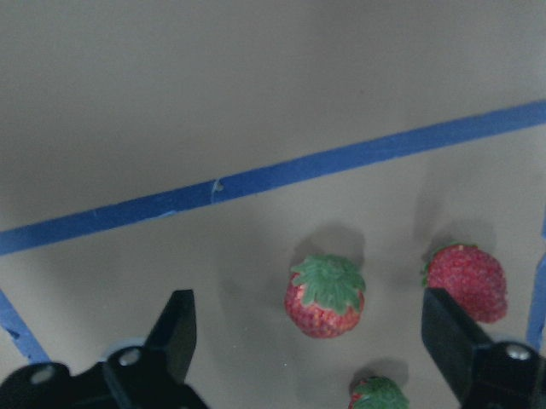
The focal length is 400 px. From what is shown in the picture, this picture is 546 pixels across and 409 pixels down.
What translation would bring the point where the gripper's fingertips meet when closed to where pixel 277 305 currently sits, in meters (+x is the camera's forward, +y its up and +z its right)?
(0.019, -0.007, -0.012)

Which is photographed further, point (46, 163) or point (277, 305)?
point (277, 305)

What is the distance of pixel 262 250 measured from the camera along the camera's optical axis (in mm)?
164

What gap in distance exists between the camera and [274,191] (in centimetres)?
15.1

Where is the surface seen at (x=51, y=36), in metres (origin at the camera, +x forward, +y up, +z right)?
(0.119, 0.050, -0.068)

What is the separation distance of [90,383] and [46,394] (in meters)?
0.011

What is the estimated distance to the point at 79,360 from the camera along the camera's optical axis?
180 millimetres

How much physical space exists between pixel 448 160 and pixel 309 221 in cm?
5.9

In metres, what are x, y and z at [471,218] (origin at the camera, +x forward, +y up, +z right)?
(0.169, -0.006, 0.081)

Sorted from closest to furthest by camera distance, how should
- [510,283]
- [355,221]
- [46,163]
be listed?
[46,163] → [355,221] → [510,283]

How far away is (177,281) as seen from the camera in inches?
6.53

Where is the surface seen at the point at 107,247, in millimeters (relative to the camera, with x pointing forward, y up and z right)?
(154, -17, -67)

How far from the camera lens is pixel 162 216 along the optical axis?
0.151 meters

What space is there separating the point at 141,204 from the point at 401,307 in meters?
0.126

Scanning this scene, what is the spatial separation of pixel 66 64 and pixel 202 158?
0.051m

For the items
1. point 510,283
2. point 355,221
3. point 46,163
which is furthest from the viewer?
point 510,283

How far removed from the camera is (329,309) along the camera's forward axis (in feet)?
0.479

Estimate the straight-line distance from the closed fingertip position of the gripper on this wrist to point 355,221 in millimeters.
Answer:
37

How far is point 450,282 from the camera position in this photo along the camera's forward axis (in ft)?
0.521

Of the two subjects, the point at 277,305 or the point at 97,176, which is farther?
the point at 277,305

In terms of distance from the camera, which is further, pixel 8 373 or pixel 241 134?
pixel 8 373

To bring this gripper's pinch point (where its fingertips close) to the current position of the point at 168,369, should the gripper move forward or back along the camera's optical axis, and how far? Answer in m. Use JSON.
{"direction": "back", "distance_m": 0.049}

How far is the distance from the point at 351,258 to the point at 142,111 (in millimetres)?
102

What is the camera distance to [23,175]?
13.7cm

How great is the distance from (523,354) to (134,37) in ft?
0.455

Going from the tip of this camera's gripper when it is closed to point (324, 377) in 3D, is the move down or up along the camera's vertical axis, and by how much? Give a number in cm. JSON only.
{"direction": "down", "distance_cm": 5.2}

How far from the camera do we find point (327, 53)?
0.427ft
